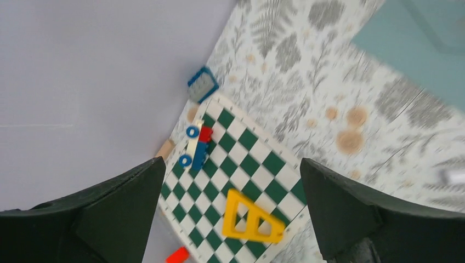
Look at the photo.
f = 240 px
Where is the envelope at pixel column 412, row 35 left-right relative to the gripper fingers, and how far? 262 millimetres right
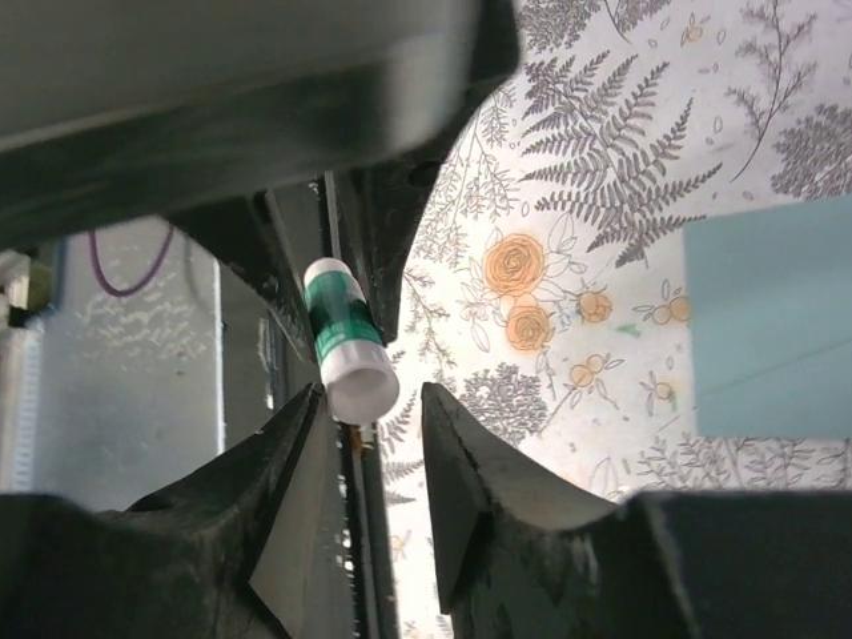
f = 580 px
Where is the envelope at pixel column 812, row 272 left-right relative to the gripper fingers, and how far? 201 millimetres right
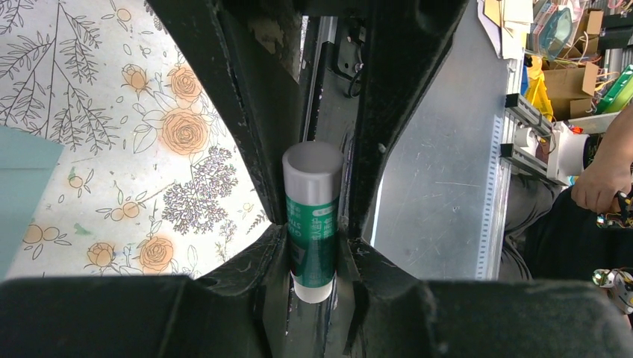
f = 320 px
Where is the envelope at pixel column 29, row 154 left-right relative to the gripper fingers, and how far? 191 millimetres left
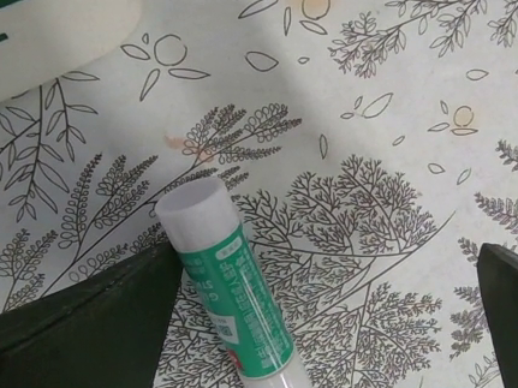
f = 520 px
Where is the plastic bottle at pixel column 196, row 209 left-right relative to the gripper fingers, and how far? 32 millimetres left
